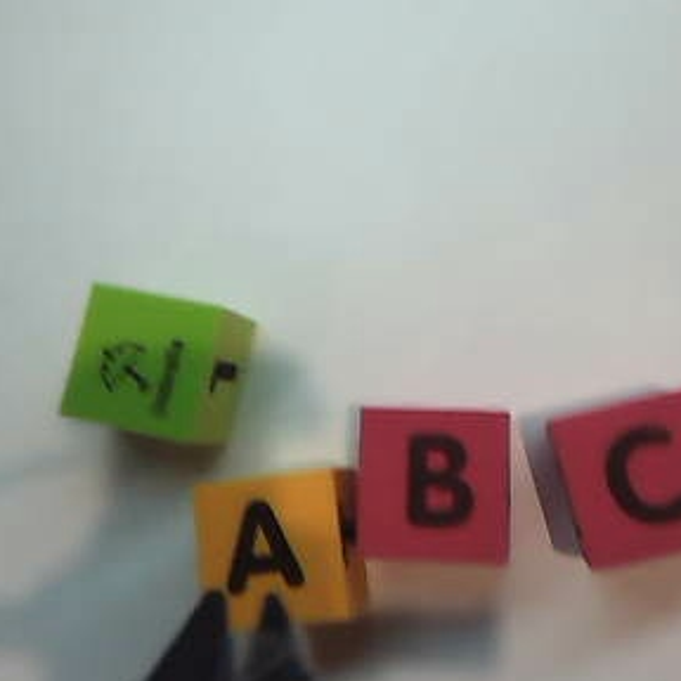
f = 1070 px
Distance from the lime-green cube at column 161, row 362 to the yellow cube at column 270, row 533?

7.2 cm

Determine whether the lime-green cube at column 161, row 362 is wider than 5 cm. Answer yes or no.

yes

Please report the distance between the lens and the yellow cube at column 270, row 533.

36.5 cm

